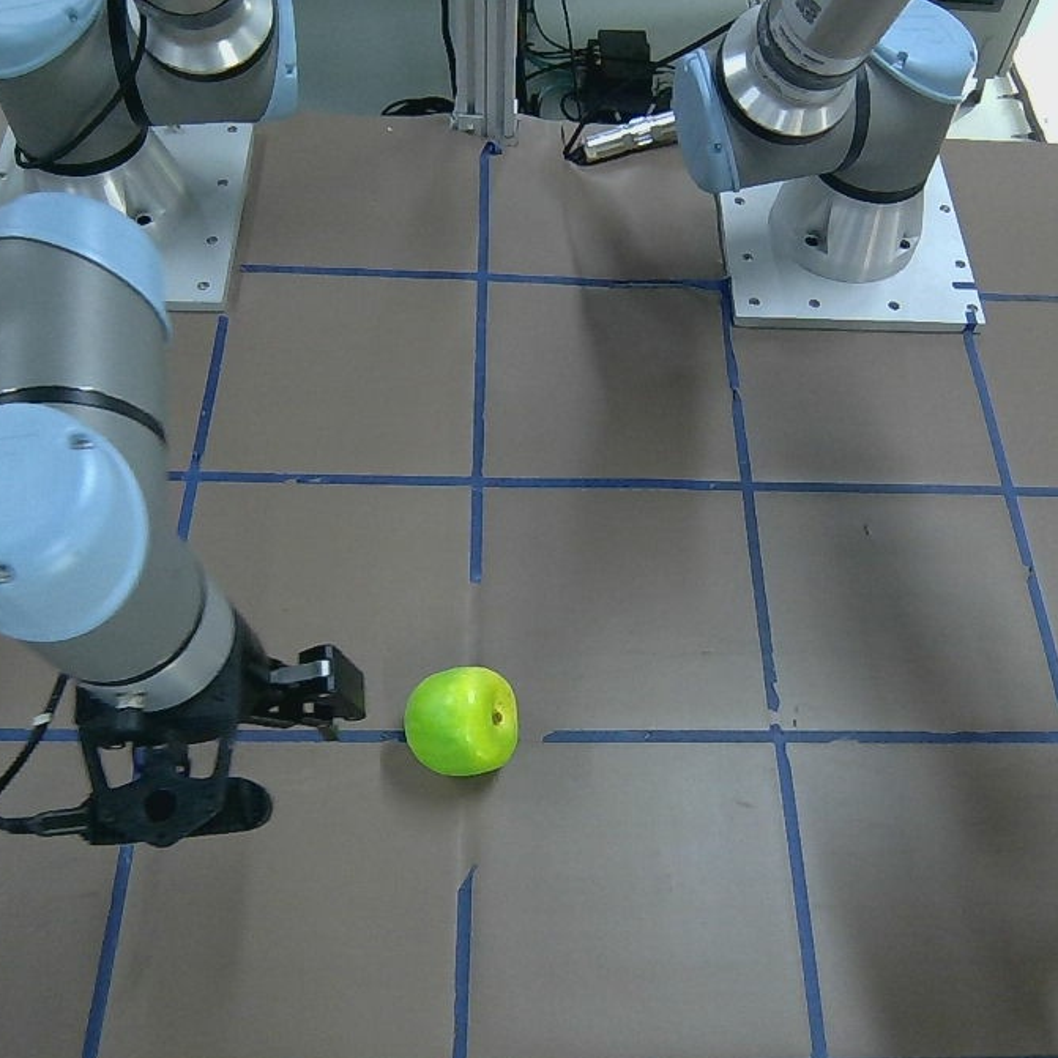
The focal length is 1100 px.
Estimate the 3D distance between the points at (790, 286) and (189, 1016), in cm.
83.2
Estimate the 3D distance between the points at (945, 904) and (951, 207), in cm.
73.5
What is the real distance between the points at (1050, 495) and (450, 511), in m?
0.54
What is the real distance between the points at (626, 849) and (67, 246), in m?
0.56
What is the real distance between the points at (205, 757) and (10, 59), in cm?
59.0
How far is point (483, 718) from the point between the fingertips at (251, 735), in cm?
17.5
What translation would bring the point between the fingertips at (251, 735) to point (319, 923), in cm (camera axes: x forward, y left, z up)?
9.9, -2.0, -14.7
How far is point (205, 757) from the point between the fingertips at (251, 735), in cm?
18.1
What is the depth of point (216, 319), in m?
1.05
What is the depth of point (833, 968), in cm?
77.6
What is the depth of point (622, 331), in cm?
106.5
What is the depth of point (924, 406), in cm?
103.8
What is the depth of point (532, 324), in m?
1.07
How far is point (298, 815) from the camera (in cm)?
81.2
